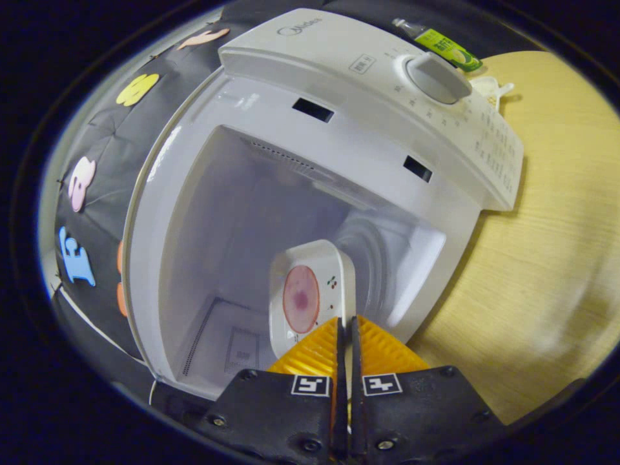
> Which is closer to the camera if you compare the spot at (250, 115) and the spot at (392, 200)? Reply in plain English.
From the camera's viewpoint, the closer of the spot at (250, 115) and the spot at (392, 200) is the spot at (250, 115).
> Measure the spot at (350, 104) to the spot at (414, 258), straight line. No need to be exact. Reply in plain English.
The direct distance between the spot at (350, 104) and the spot at (414, 258) works out to 14 centimetres.
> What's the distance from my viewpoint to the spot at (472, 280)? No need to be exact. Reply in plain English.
The distance from the camera to the spot at (472, 280) is 13 centimetres.
